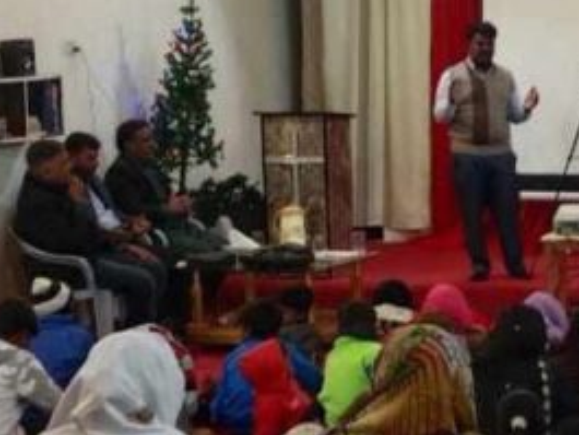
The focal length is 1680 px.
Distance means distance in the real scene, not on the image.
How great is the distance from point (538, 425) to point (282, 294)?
3.16 m

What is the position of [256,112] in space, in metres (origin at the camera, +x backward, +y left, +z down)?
(-10.84, 0.20, -0.67)

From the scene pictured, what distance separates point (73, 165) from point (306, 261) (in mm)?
1222

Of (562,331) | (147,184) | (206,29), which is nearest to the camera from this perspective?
(562,331)

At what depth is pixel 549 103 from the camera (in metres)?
9.97

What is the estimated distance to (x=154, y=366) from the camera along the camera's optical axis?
3.40 meters

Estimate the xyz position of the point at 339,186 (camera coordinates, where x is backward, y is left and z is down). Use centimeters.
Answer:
(-970, -29, -18)

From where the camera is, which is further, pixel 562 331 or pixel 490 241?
pixel 490 241

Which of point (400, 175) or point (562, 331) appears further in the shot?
point (400, 175)

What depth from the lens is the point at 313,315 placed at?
27.6 ft

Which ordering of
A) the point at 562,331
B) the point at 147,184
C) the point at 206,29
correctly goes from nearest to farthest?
the point at 562,331 < the point at 147,184 < the point at 206,29

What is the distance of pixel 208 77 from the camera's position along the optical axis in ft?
31.4

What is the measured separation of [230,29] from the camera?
10676 mm

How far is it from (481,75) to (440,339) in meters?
5.82

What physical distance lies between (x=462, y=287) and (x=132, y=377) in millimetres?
5498

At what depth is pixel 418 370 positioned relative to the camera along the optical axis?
2988mm

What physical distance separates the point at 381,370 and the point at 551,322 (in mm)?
2891

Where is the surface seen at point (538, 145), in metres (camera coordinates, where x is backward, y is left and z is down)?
(-10.02, -1.50, -0.44)

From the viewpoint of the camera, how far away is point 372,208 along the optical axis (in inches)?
431

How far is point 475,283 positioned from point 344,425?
5.70m

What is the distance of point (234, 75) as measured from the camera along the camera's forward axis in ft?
35.1

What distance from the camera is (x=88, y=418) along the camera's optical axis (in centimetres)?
325
